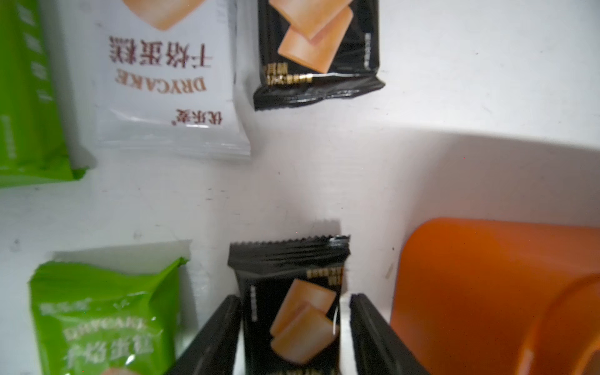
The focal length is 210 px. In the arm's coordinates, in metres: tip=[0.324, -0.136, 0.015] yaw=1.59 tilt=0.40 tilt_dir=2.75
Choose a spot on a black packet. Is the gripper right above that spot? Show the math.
Black packet: pixel (289, 309)
Spot straight below the gripper: (297, 302)
Gap right in the picture ~ -0.005 m
Gap up in the picture ~ 0.004 m
Picture right, in the arm's axes = (cos(yaw), sin(yaw)) = (cos(1.59), sin(1.59)) = (-0.019, 1.000)
Picture up, in the arm's axes = (-sin(yaw), cos(yaw)) = (-1.000, -0.019)
Move = gap right * picture right + gap up * picture up = -0.005 * (-0.019, 1.000) + 0.004 * (-1.000, -0.019) = (-0.004, -0.005) m
Goal = tip + move = (0.324, -0.136) + (-0.004, -0.005) = (0.320, -0.141) m
Length of the move = sqrt((-0.004)**2 + (-0.005)**2) = 0.006 m
Lined up (within 0.02 m)? 0.006 < 0.02, so yes
